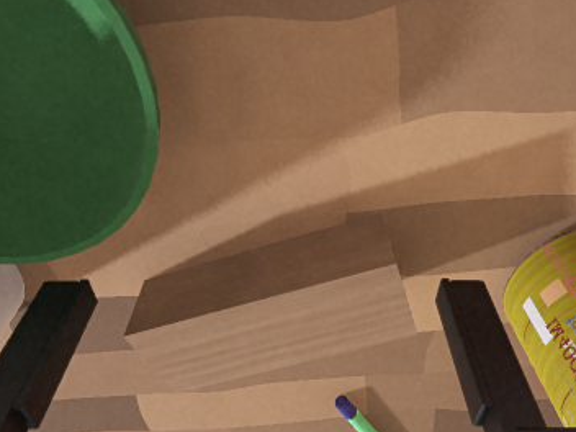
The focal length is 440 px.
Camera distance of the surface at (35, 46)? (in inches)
roughly 5.6 inches
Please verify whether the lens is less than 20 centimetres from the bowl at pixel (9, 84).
yes
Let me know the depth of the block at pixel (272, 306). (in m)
roughly 0.172 metres
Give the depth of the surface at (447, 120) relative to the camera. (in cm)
roughly 15.9 centimetres
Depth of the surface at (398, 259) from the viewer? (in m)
roughly 0.200 metres
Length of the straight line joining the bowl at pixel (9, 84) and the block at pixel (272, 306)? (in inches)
roughly 4.7 inches
